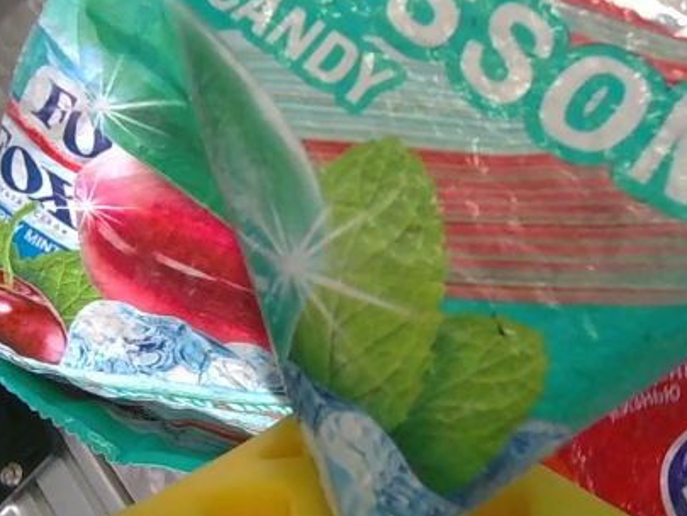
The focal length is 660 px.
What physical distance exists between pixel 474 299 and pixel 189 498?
0.124ft

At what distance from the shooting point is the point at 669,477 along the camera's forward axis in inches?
11.88

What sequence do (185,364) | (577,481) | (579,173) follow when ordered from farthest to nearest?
(577,481)
(185,364)
(579,173)

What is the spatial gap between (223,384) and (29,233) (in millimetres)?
36

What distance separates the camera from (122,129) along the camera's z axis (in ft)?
0.269

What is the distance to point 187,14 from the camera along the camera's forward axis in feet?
0.212

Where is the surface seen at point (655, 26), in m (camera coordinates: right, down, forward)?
(0.027, -0.020, 0.055)

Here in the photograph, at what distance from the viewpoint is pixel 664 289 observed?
5.5 cm

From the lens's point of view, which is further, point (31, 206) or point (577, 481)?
point (577, 481)

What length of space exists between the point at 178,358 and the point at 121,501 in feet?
1.237

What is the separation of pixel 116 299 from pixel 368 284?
0.170 ft

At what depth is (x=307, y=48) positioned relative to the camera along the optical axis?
6.0 cm

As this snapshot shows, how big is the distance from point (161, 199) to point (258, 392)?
0.108 feet

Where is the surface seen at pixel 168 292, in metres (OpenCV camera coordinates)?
(-0.024, 0.005, 0.094)

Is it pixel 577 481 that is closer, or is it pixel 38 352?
pixel 38 352

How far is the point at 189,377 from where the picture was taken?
0.334ft

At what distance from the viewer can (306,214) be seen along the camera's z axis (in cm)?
6.1

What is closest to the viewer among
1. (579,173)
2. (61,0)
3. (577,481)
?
(579,173)

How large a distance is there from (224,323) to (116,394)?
0.030 meters

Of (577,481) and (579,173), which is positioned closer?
(579,173)

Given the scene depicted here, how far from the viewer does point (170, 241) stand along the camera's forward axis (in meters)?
0.090

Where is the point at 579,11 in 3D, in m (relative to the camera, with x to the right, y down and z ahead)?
(0.021, -0.022, 0.056)

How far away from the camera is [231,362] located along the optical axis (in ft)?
0.322
